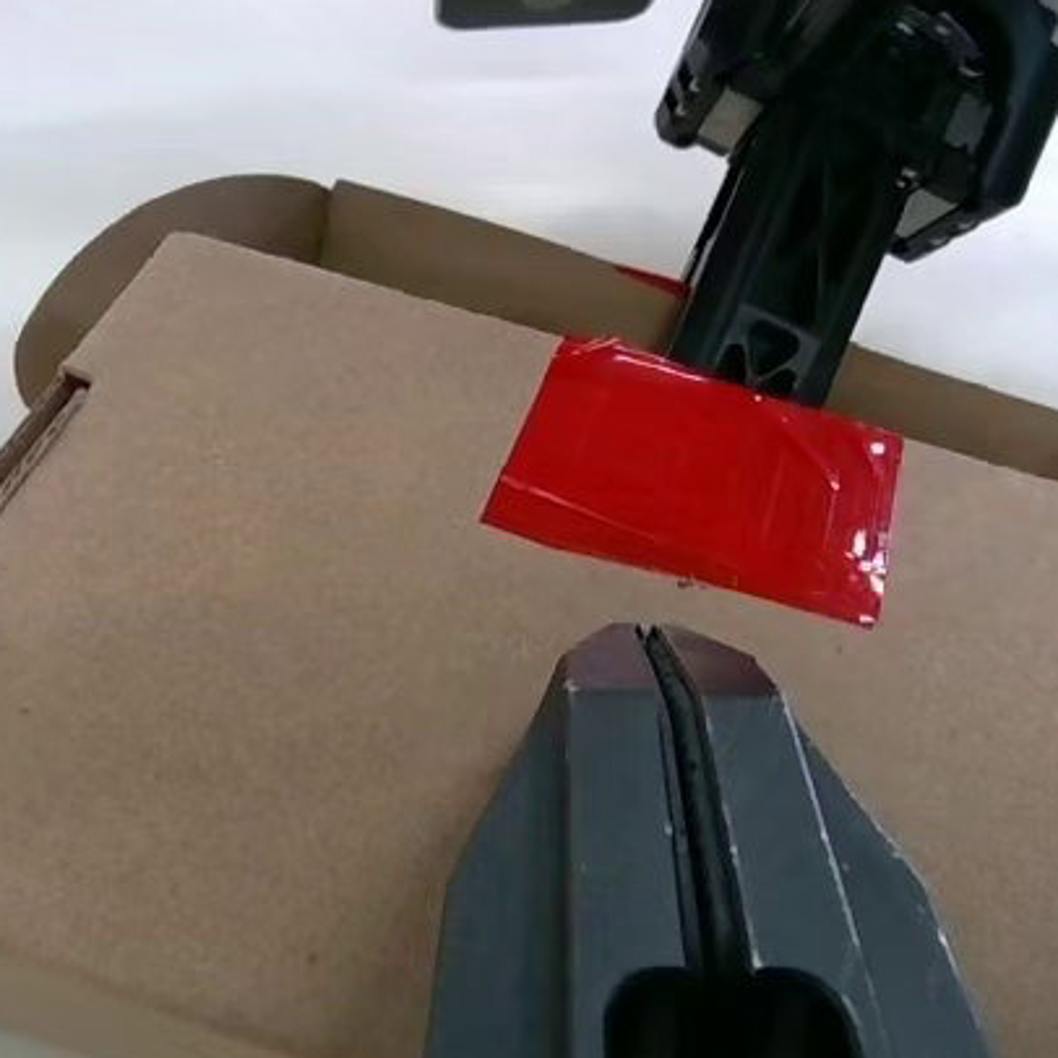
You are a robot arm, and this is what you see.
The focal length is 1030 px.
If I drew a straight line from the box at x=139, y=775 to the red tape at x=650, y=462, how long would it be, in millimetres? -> 64
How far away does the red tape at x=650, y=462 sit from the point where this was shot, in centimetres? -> 12
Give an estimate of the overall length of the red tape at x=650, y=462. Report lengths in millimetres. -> 44
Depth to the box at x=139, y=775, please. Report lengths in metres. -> 0.09
